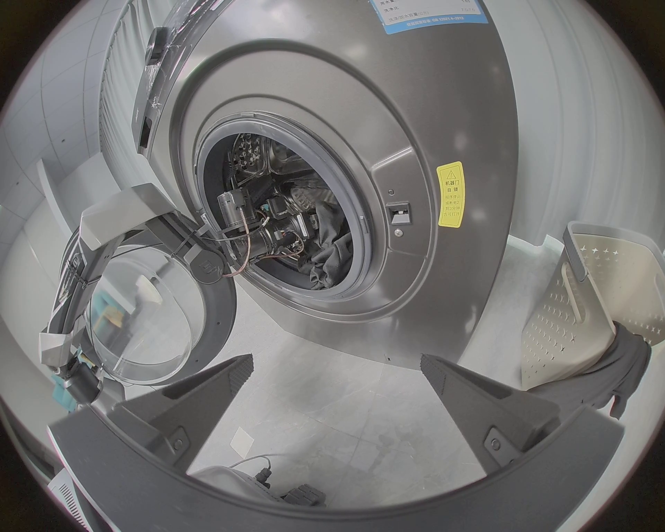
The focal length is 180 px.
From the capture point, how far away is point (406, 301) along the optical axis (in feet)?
0.776

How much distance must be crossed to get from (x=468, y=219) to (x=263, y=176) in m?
0.576

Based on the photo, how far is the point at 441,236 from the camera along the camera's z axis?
0.148m

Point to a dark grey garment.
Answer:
[617,373]

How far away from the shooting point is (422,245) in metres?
0.168

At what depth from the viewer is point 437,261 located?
16.9cm

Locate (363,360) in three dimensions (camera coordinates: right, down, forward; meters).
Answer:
(0.093, 0.293, 0.515)

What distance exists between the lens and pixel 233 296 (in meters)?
0.414

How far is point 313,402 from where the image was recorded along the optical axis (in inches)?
18.14

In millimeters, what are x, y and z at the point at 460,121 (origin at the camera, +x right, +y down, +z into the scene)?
(82, -93, 81)

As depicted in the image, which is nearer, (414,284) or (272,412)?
(414,284)

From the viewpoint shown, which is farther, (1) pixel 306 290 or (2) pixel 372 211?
(1) pixel 306 290

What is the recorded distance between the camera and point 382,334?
1.107ft

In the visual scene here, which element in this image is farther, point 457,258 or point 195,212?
point 195,212

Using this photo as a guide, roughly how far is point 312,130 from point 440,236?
0.488ft

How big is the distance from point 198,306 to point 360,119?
0.454 m

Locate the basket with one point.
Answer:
[610, 278]

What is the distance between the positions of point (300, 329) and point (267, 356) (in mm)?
230

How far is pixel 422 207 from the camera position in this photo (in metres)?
0.141
